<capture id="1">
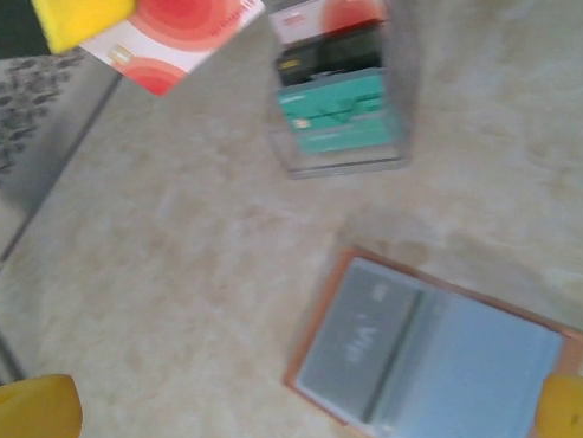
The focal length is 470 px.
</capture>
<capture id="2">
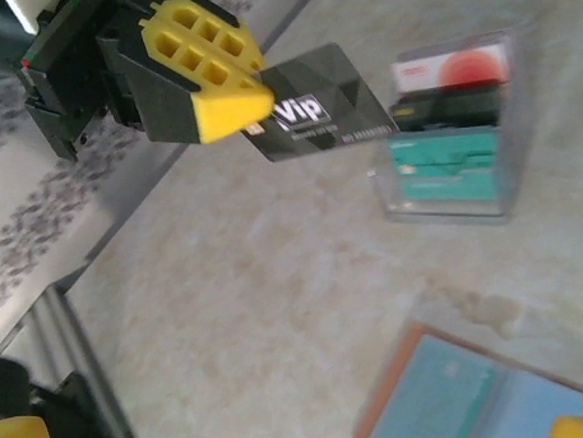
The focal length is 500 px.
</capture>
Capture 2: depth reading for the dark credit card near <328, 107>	22.9 centimeters
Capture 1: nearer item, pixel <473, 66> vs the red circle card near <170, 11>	the red circle card near <170, 11>
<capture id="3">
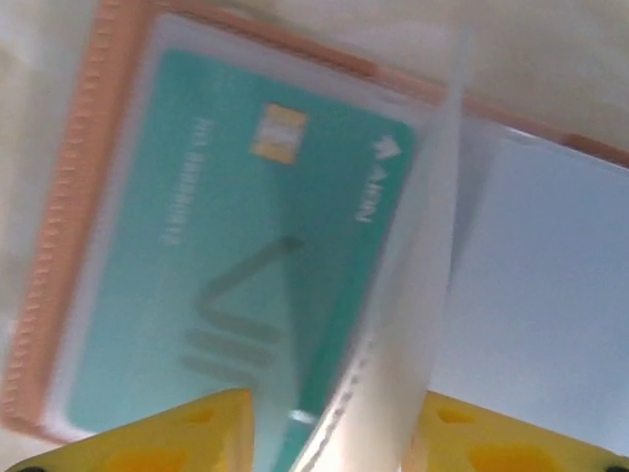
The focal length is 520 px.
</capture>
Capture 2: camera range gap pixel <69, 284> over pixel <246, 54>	50.0 centimeters
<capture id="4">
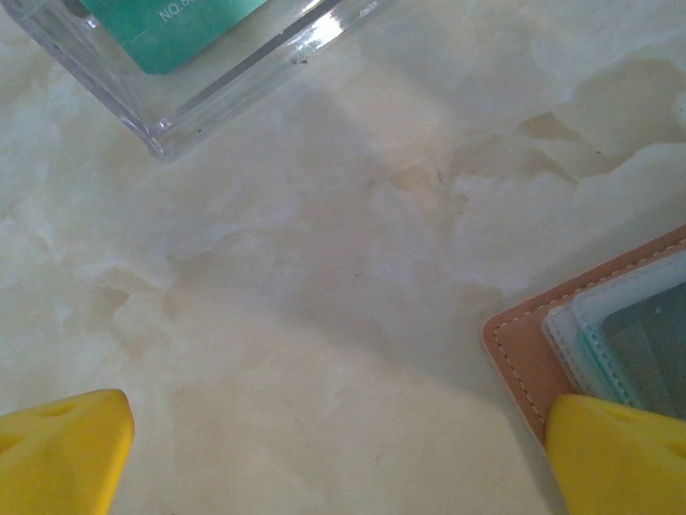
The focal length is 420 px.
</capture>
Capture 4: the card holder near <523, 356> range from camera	10.0 centimeters
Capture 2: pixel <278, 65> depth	22.1 centimeters
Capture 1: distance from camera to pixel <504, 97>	31.4 centimeters
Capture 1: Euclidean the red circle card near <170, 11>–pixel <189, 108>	34.6 centimeters
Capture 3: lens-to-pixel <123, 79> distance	11.0 centimeters
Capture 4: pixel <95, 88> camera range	11.2 centimeters
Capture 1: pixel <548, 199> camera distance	27.1 centimeters
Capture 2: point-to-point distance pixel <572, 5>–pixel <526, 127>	14.9 centimeters
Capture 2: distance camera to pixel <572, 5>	45.5 centimeters
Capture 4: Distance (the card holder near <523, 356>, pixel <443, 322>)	2.0 centimeters
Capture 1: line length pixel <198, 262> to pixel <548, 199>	28.3 centimeters
